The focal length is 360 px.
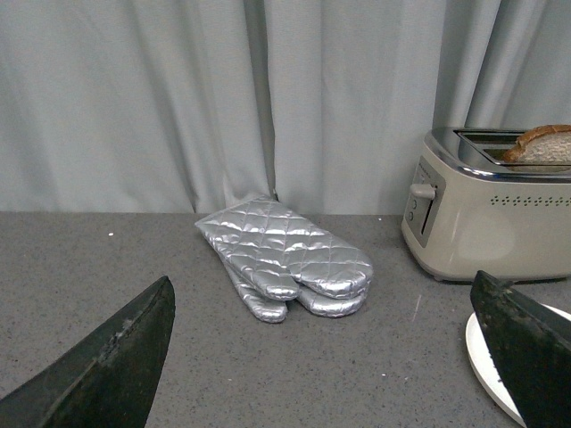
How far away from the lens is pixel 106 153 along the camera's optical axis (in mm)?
606

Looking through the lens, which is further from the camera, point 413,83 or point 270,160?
point 270,160

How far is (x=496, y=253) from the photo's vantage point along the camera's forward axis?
48.2 centimetres

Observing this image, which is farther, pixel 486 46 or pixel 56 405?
pixel 486 46

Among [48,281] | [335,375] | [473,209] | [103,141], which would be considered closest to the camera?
[335,375]

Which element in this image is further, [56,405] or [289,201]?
[289,201]

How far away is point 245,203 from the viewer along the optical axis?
0.63 meters

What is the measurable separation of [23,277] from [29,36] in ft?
1.14

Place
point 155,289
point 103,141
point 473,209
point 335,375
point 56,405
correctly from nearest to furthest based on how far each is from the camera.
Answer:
point 56,405
point 155,289
point 335,375
point 473,209
point 103,141

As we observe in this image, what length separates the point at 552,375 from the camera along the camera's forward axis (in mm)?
71

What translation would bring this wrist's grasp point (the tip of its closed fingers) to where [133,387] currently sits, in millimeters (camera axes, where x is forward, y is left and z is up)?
(-26, 41, -15)

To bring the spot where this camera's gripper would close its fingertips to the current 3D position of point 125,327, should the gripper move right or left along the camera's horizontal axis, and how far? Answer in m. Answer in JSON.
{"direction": "left", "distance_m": 0.042}

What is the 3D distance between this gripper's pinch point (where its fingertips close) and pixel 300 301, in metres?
0.39

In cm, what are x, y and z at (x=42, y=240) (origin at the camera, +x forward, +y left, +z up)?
(58.8, 40.4, -3.5)

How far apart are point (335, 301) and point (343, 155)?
26.9cm

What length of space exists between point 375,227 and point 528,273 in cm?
23.9

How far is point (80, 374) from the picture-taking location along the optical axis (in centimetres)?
6.2

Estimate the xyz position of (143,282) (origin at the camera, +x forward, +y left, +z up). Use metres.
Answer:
(0.511, 0.204, -0.091)

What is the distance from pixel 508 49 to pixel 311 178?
1.161 ft

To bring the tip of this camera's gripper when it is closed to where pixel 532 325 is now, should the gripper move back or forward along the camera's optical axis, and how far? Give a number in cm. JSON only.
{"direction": "back", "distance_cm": 2.5}

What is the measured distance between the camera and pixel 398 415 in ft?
1.17

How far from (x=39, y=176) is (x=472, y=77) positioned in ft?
2.44

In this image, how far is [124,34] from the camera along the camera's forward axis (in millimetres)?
503

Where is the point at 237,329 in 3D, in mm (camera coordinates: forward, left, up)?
(444, 59, -138)

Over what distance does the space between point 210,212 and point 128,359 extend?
0.62 metres

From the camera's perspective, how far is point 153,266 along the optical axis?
541 millimetres

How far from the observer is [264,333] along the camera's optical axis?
17.30 inches
